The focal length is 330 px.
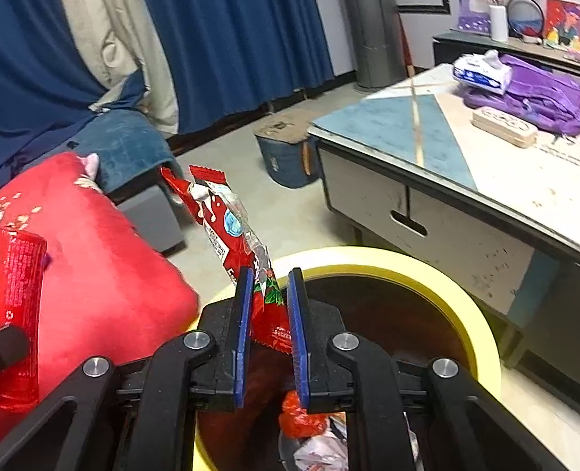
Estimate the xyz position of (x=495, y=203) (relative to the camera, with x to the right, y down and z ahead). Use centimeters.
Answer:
(33.1, -4.2, 44.7)

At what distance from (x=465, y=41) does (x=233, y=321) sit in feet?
5.778

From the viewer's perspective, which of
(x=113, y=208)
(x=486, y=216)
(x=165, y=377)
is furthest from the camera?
(x=486, y=216)

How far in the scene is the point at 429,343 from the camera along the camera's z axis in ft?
0.970

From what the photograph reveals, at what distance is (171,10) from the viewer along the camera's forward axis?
1407mm

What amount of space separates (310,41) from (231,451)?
223.0 cm

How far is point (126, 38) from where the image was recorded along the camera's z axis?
1319 mm

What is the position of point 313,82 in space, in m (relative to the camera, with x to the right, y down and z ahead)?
(0.172, -1.043, 2.067)

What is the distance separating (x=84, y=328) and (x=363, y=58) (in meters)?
2.294

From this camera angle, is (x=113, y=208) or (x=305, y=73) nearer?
(x=113, y=208)

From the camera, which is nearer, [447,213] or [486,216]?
[486,216]

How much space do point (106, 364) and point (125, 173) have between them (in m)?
1.037

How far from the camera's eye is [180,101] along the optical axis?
177.3 cm

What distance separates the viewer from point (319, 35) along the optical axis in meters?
1.908

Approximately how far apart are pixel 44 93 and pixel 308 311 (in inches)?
76.73

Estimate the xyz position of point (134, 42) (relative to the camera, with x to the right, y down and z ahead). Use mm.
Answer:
(-812, -990, 1342)

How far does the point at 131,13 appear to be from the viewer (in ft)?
4.147

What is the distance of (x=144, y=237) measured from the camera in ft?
3.666

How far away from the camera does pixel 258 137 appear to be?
4.397ft

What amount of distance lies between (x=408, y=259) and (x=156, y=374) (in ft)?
0.893

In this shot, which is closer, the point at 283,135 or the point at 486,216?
the point at 486,216

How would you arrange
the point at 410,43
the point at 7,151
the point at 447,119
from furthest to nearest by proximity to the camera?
the point at 410,43 → the point at 7,151 → the point at 447,119

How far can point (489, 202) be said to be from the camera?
1.487ft
